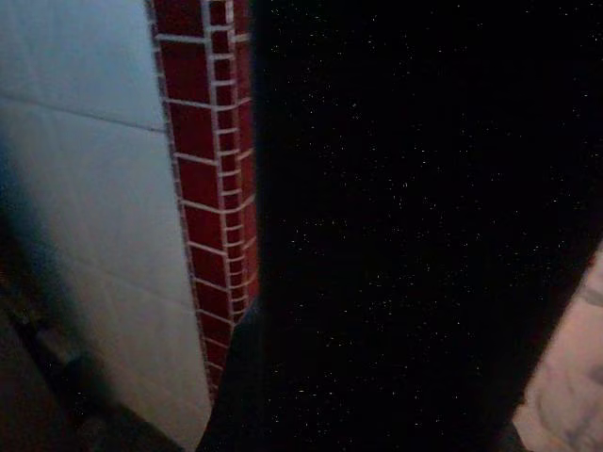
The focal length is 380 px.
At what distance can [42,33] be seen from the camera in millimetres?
330

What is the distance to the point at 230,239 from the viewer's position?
0.331m

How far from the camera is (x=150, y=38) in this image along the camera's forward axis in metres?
0.283

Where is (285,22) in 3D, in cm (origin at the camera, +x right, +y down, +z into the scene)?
(-0.3, -3.2, 6.1)

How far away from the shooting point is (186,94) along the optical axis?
0.271 meters

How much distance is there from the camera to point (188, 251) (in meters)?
0.363

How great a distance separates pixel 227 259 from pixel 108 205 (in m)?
0.171

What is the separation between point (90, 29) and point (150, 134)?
0.089 metres

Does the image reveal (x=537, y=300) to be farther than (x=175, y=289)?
No

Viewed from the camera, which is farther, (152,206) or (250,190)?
(152,206)

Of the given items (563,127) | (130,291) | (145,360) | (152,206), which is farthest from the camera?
(145,360)

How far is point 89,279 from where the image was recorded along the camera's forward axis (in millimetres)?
538

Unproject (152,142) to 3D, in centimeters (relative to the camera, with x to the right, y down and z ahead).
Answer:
(-13.2, -6.9, 33.6)

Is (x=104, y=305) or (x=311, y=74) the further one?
(x=104, y=305)

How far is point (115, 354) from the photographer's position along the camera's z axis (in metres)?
0.644

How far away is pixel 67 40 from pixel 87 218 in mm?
210

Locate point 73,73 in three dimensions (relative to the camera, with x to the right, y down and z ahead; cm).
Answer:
(-20.2, -13.0, 33.7)

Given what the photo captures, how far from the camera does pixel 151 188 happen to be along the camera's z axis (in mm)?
369

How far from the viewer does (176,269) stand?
420mm

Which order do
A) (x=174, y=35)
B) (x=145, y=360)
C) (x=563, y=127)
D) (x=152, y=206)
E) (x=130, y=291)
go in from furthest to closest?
1. (x=145, y=360)
2. (x=130, y=291)
3. (x=152, y=206)
4. (x=174, y=35)
5. (x=563, y=127)

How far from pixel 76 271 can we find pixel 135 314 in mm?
111

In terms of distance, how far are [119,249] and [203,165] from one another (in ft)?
0.740

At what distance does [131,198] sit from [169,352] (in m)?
0.252
